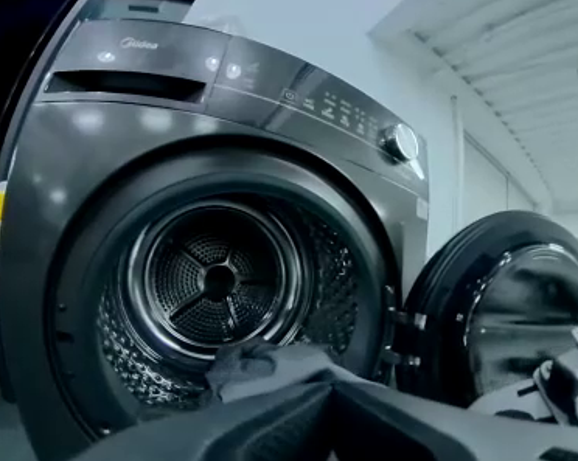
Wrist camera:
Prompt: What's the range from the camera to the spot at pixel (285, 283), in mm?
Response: Depth: 753 millimeters.

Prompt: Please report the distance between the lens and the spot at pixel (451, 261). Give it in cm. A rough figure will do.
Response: 29 centimeters, roughly.

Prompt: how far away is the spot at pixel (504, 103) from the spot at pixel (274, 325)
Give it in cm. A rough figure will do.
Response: Just about 322 centimeters.

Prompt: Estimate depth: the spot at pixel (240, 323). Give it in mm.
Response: 692 millimeters.

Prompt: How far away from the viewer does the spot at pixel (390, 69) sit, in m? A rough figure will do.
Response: That's 1.59 meters.

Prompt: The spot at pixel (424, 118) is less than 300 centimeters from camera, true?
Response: yes

